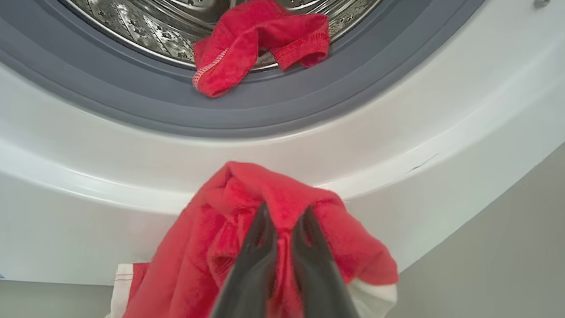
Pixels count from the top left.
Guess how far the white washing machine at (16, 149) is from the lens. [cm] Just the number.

21.1

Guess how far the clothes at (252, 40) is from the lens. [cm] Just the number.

23.7

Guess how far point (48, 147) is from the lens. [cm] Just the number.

21.8

